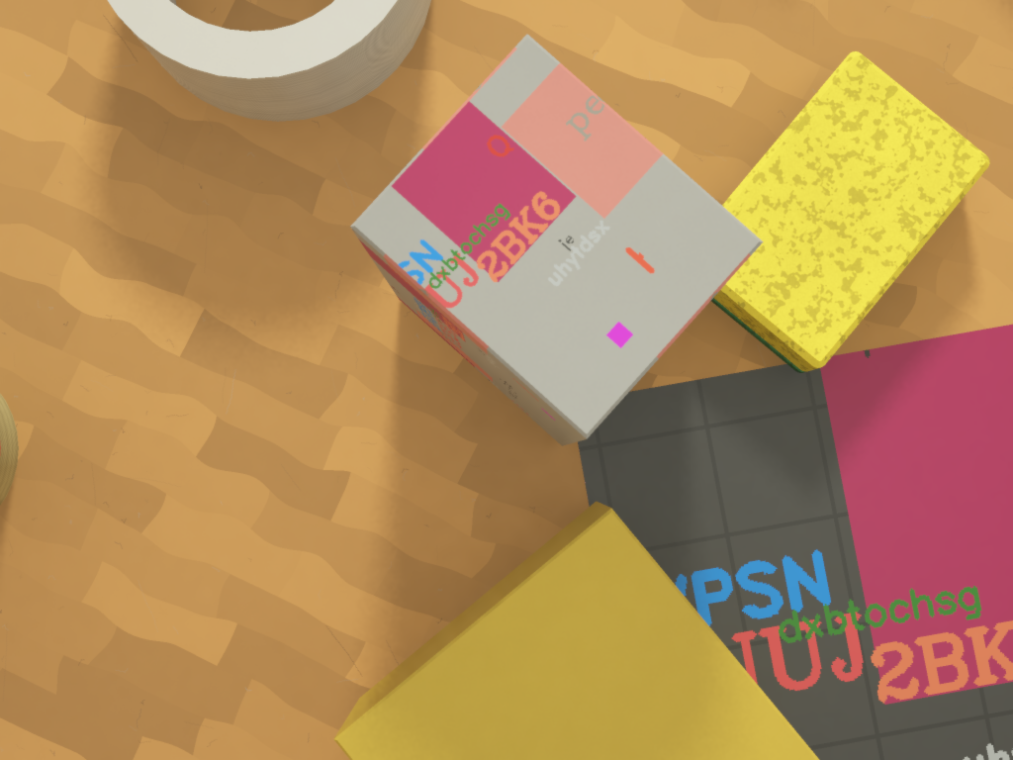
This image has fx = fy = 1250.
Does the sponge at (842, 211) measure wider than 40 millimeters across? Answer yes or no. yes
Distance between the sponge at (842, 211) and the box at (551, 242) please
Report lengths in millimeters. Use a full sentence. Measured point to point, the sponge at (842, 211) and the box at (551, 242) are 146 millimeters apart.
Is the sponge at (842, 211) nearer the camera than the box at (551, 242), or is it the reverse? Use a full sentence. Out of the sponge at (842, 211) and the box at (551, 242), closest to the camera is the box.
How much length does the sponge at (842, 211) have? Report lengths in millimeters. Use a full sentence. At full length, the sponge at (842, 211) measures close to 91 millimeters.
